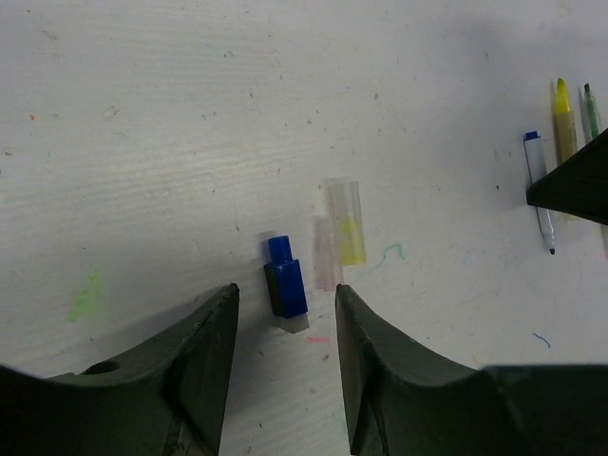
### Kindly provide the distance between point x=480, y=223 and point x=173, y=248.
A: 0.36 m
B: 0.25 m
C: 0.18 m
C

### How distant is point x=29, y=142 from point x=201, y=315?
A: 0.12 m
B: 0.08 m
B

### Tell me the distance from the camera to point x=538, y=351.
A: 0.49 m
B: 0.13 m
C: 0.26 m
D: 0.92 m
C

### Judge whether point x=11, y=199 lies more than 0.05 m away from the camera.
A: Yes
B: No
A

### What depth does the camera see point x=173, y=248 at?
A: 0.14 m
B: 0.10 m
A

### Determine whether point x=201, y=315 is positioned at a distance of less than 0.2 m from the camera.
A: No
B: Yes
B

### Camera-to-point x=480, y=223 range?
A: 0.12 m
B: 0.23 m
B

### Please verify whether the lens is less than 0.22 m from point x=591, y=258.
A: Yes
B: No
B

